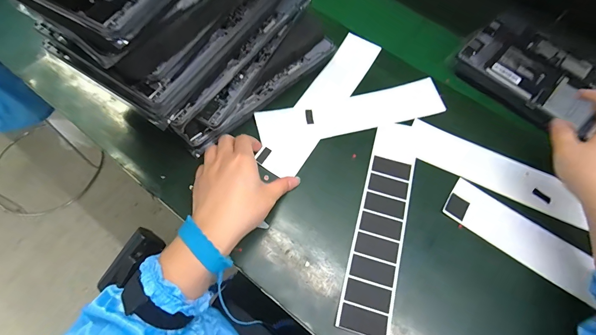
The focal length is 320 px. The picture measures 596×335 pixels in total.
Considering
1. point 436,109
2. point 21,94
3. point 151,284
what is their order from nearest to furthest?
1. point 151,284
2. point 436,109
3. point 21,94

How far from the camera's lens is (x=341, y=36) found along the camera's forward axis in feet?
1.66

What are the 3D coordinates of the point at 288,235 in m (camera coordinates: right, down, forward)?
(-0.011, 0.079, 0.371)

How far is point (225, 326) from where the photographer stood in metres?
0.44

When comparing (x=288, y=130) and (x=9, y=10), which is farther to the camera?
(x=9, y=10)

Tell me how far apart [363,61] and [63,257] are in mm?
1126

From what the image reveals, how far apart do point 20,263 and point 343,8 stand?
121.9 cm

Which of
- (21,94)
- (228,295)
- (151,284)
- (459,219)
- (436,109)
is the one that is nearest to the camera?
(151,284)

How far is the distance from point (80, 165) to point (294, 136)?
109.0 cm

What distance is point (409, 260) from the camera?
367mm

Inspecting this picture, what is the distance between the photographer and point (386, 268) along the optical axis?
1.190 ft

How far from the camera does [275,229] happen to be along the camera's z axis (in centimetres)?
37.4

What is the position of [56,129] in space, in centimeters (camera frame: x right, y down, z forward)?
(-89.3, -14.1, 117.8)

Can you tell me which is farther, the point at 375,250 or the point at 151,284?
the point at 375,250

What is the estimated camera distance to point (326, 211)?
388 mm

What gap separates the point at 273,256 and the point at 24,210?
1156 mm

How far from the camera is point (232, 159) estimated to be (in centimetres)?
34.3

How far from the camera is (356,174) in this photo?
411 mm

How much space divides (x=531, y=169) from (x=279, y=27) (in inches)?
15.03

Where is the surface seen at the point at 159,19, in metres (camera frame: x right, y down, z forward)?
(-0.111, -0.119, 0.257)

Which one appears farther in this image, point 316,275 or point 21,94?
point 21,94

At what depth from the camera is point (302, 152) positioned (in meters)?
0.42

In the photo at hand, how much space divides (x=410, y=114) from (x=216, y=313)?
15.61 inches
